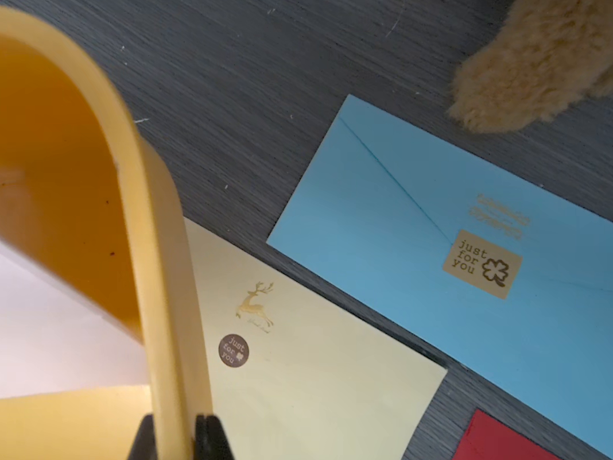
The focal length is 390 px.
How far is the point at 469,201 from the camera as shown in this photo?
0.890 feet

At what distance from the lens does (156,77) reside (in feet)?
0.861

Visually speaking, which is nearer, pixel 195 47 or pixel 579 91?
pixel 579 91

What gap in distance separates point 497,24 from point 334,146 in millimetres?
123

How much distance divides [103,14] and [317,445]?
32.0cm

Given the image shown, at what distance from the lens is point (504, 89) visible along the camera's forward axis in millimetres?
252

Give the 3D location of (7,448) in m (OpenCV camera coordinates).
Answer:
(-0.112, 0.079, 0.124)

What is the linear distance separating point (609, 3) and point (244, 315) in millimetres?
225

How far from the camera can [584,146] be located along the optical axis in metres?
0.280

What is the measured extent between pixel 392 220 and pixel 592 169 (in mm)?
112

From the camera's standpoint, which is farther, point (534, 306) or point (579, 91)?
point (534, 306)

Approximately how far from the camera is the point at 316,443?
9.76 inches

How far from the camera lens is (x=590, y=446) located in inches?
10.33

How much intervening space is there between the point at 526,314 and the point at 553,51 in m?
0.132

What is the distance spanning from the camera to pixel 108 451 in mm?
128

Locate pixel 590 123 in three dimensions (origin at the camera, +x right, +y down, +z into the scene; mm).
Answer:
(158, -59, 282)

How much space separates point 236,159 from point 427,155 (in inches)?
4.71

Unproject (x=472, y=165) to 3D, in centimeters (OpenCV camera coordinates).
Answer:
(9.5, -3.8, 27.4)

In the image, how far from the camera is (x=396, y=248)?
264 millimetres

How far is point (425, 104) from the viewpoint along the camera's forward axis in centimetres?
27.6
